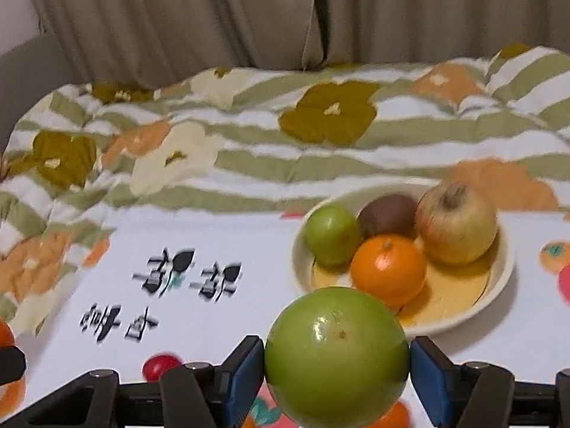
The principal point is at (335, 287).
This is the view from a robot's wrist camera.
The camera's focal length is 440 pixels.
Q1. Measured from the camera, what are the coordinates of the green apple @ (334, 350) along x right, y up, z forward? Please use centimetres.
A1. (0.0, -3.0, 12.1)

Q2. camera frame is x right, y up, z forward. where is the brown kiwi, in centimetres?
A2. (5.3, 2.5, 40.1)

